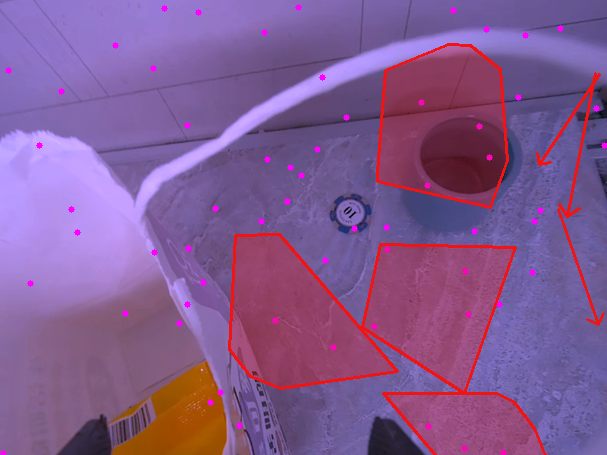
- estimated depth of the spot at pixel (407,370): 34 cm
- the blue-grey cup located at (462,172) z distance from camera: 38 cm
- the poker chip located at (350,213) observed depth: 39 cm
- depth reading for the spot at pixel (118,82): 37 cm
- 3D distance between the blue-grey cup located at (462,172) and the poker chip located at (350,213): 11 cm
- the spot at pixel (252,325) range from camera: 36 cm
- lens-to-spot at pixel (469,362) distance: 34 cm
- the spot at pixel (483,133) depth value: 34 cm
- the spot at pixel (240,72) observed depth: 38 cm
